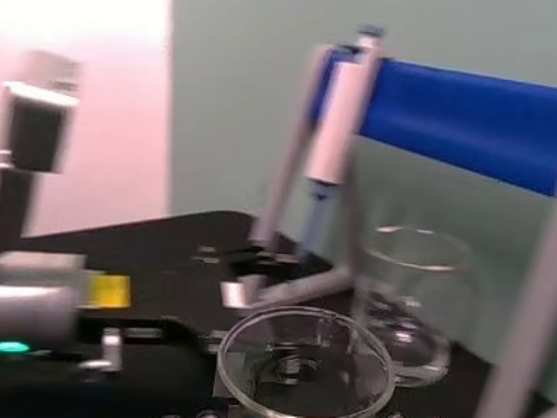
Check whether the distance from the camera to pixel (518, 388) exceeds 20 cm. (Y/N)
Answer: Y
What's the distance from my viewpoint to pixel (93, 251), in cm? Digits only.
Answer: 69.0
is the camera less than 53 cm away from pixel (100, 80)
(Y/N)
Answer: N
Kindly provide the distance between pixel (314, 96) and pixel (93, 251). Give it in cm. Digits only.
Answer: 34.2
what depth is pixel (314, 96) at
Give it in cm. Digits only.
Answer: 52.6
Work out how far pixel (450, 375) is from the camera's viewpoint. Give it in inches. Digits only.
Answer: 20.5
